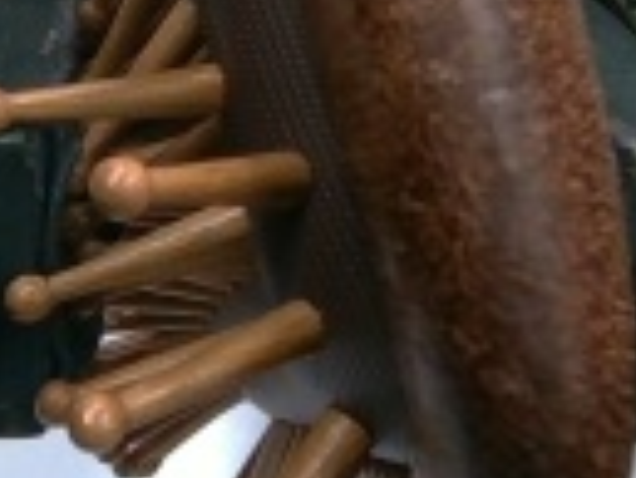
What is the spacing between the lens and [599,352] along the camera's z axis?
6.7 centimetres

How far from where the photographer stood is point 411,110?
0.214ft

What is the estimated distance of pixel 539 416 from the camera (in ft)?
0.222

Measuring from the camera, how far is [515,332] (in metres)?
0.066

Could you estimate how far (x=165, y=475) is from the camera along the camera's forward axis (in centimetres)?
25.5

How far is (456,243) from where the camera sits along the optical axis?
66 mm
